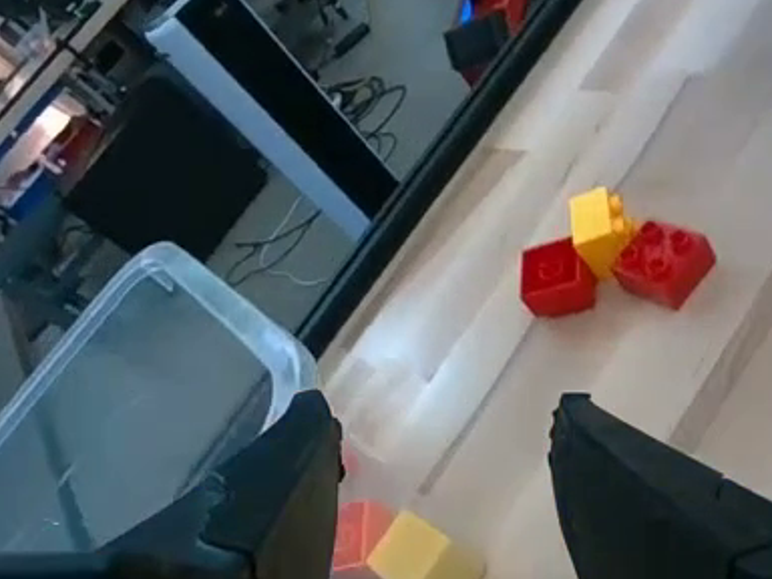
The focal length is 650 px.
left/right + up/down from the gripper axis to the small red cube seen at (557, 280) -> Right 7.4 centimetres, then down 4.2 centimetres.
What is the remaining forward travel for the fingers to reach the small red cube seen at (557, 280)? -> 21.3 centimetres.
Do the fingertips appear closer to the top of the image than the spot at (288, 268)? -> No.
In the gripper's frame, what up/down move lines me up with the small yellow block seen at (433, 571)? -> Down 14.1 centimetres.
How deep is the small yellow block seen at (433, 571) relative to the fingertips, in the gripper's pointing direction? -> 12.0 centimetres.
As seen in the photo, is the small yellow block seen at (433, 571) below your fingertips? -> Yes.
